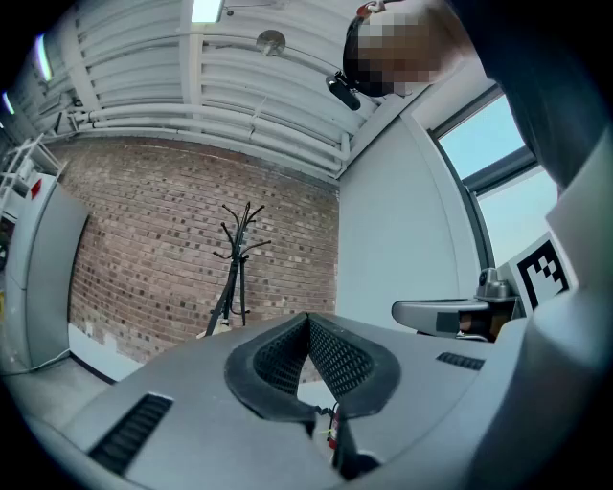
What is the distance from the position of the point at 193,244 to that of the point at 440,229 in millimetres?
1715

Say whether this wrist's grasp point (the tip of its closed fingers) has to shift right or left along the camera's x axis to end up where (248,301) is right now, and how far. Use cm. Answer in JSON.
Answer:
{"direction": "left", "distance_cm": 45.6}

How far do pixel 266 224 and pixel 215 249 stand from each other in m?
0.491

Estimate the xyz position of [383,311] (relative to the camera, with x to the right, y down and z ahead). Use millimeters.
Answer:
(554, 484, 897)

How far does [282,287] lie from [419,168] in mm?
1436

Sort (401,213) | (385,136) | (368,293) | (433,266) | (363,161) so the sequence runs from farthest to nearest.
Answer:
1. (363,161)
2. (385,136)
3. (368,293)
4. (401,213)
5. (433,266)

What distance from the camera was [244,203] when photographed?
4.080 feet

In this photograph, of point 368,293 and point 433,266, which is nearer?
point 433,266

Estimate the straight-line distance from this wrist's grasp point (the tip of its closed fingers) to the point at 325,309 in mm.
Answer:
1323

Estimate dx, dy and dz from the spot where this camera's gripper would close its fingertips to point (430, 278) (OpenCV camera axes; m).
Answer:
(0.716, 0.153, 0.561)

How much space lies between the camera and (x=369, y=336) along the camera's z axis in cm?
6.3

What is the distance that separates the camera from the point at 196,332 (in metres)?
0.830

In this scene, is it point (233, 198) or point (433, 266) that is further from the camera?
point (233, 198)

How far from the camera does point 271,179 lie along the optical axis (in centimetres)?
142.8

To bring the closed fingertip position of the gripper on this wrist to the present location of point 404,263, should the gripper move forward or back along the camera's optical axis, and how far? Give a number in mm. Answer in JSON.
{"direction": "forward", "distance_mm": 738}

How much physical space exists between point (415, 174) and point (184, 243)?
1853 mm

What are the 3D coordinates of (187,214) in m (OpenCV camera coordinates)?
(-0.997, -0.242, 1.010)

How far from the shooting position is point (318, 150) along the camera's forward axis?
1396 millimetres

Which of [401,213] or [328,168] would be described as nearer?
[401,213]

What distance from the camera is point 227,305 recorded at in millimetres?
740

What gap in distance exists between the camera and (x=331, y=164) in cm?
141.5

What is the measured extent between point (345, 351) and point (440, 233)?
98.7 cm

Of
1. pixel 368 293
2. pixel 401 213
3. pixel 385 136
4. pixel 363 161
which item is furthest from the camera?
pixel 363 161

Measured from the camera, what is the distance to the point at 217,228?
109.6 cm

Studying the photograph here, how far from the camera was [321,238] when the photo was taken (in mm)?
1475

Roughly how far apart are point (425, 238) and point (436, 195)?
0.960ft

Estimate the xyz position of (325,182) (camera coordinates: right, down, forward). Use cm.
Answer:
(24.8, -77.0, 172.4)
